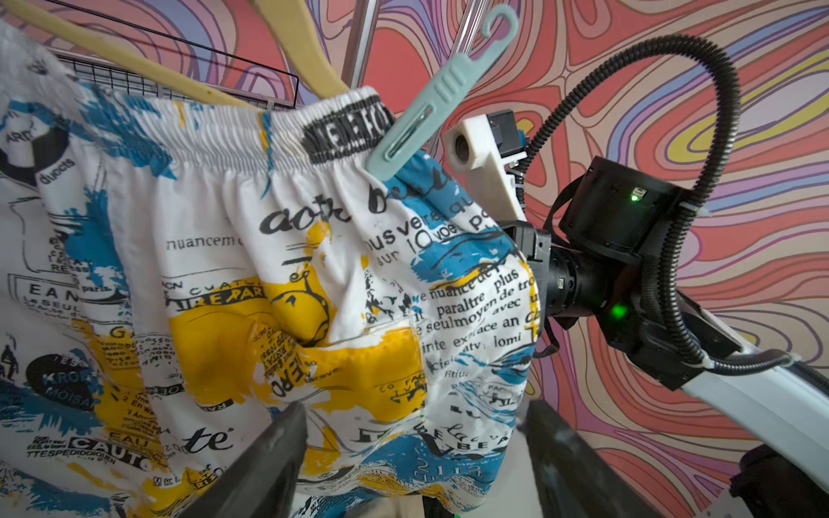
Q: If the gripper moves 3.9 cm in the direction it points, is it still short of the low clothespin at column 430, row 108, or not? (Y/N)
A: Y.
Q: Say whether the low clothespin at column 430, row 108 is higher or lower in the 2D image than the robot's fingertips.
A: Higher.
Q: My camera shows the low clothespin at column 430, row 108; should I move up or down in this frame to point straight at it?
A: up
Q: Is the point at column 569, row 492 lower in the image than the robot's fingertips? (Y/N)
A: Y.
